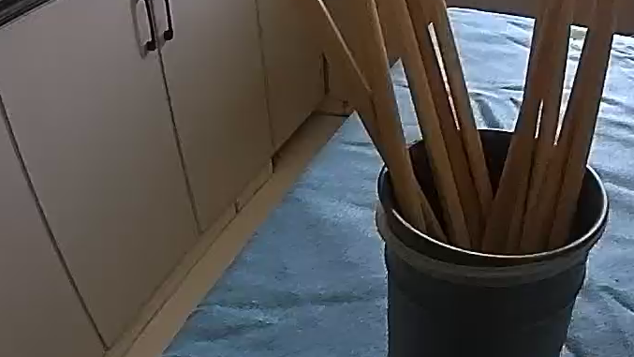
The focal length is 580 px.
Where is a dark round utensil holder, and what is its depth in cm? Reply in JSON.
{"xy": [477, 326], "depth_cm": 18.8}
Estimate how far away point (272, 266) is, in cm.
30.5
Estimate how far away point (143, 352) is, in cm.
111.6
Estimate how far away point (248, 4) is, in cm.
131.8
